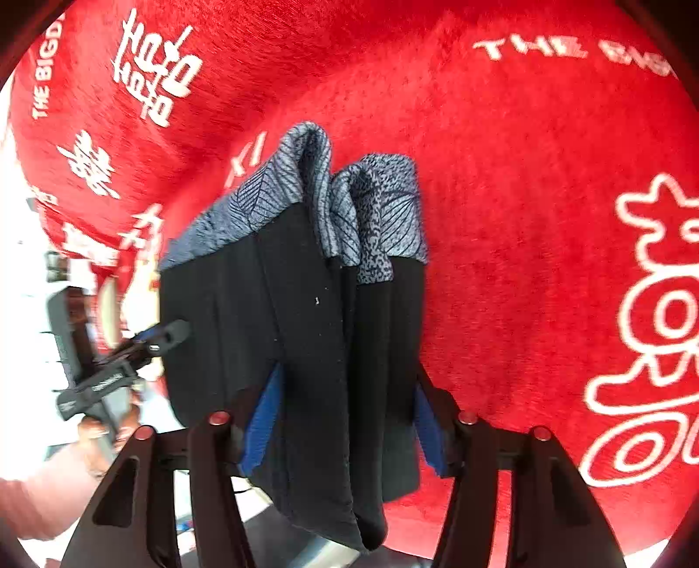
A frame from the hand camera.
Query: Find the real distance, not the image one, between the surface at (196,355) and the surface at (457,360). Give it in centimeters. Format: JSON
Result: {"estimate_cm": 18.7}
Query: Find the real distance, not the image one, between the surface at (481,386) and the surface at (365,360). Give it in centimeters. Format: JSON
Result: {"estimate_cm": 7.4}
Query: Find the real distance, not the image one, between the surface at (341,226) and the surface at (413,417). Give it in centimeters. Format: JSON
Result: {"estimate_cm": 7.9}
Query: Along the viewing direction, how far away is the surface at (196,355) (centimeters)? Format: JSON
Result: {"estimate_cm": 18.9}
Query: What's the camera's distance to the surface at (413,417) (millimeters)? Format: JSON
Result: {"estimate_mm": 99}
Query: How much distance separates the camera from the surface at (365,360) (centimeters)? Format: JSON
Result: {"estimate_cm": 9.4}
